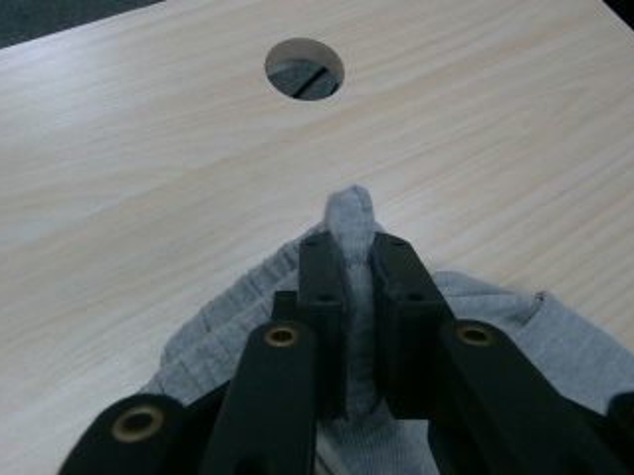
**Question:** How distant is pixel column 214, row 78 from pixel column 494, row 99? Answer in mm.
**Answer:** 181 millimeters

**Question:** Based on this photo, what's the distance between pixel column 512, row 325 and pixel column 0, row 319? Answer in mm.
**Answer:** 234 millimeters

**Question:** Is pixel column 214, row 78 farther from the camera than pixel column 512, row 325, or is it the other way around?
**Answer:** pixel column 214, row 78

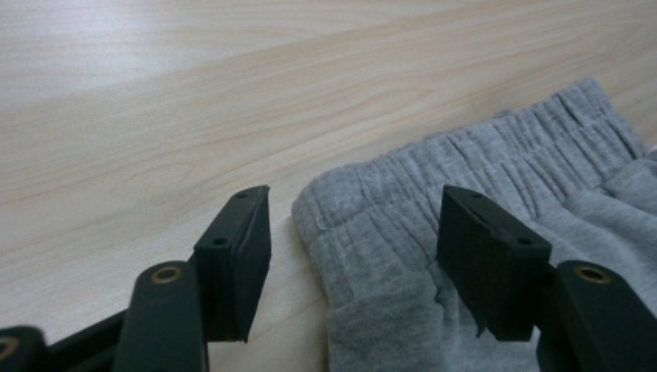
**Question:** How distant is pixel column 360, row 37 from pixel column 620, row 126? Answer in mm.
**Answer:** 141 millimeters

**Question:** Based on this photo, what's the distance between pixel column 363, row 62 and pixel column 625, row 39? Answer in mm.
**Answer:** 225 millimeters

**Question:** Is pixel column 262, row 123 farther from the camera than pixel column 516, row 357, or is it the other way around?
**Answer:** pixel column 262, row 123

